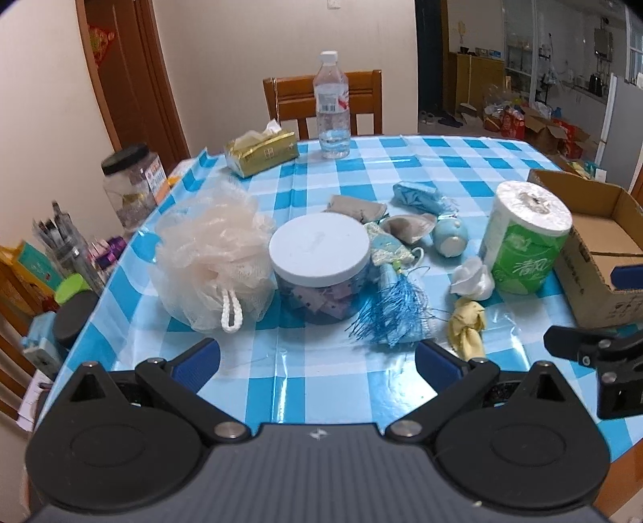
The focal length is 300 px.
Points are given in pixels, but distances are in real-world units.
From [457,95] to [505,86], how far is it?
2.320 feet

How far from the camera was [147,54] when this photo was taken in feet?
4.54

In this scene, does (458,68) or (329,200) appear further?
(458,68)

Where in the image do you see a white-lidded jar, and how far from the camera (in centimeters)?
(320, 258), 26.6 centimeters

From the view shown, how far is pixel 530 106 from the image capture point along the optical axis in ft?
8.24

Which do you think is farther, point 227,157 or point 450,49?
point 450,49

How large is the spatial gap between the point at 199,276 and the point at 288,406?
13.8 centimetres

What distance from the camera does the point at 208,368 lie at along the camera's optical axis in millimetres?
119

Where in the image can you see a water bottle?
(332, 105)

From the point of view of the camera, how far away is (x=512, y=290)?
0.944 feet

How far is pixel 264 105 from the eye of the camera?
6.063ft

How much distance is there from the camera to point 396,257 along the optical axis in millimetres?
305

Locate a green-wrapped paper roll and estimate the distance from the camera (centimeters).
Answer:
[523, 237], 24.5 centimeters

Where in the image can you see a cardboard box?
[595, 246]

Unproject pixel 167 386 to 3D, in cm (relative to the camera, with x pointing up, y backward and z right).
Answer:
(-3.3, -7.2, -4.3)

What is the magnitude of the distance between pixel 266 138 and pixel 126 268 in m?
0.37

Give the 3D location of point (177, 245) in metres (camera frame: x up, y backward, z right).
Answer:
(0.022, -0.255, -0.130)

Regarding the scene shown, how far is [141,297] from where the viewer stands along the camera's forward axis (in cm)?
34.0

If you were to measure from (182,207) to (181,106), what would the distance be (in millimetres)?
2068

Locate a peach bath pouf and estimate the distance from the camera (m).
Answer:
(209, 258), 0.253 m

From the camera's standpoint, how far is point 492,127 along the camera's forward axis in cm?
276.0

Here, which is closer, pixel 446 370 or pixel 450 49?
pixel 446 370
